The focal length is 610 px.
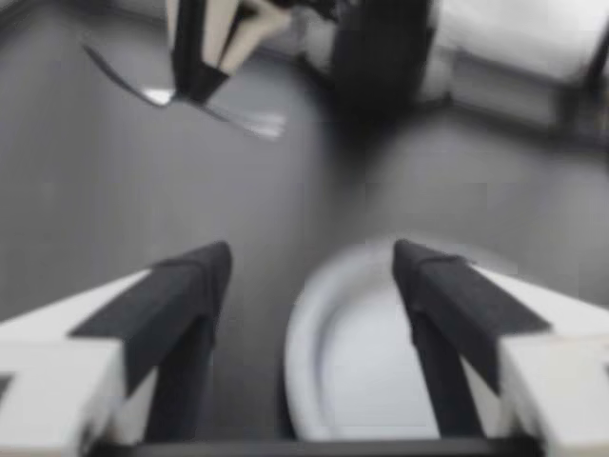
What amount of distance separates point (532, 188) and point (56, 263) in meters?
0.493

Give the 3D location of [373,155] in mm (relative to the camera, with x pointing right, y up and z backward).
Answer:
(54, 75, -658)

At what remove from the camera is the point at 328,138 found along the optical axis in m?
0.661

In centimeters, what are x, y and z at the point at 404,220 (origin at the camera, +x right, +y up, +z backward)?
(7.8, 0.5, -58.3)

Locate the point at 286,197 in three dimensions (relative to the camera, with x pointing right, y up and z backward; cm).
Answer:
(-3.4, 2.6, -56.7)

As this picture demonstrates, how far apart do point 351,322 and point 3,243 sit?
10.49 inches

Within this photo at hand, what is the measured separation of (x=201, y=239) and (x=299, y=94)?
0.936ft

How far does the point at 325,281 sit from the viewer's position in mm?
446

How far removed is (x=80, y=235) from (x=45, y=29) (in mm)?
345

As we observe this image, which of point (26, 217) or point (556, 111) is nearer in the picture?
point (26, 217)

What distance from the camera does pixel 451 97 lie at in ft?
2.562

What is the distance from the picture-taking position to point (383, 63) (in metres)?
0.693

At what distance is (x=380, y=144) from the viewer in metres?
0.676

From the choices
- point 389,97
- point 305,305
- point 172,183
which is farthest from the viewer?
point 389,97

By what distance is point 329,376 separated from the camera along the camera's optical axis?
16.50 inches

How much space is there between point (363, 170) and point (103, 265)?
11.15 inches

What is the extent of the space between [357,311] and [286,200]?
14.5 cm

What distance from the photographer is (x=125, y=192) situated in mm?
526

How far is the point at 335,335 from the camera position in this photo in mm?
445

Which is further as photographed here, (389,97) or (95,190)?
(389,97)

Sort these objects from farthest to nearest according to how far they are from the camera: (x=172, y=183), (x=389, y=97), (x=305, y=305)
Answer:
(x=389, y=97), (x=172, y=183), (x=305, y=305)

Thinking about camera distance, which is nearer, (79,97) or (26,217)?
(26,217)

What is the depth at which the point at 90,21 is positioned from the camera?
0.729m
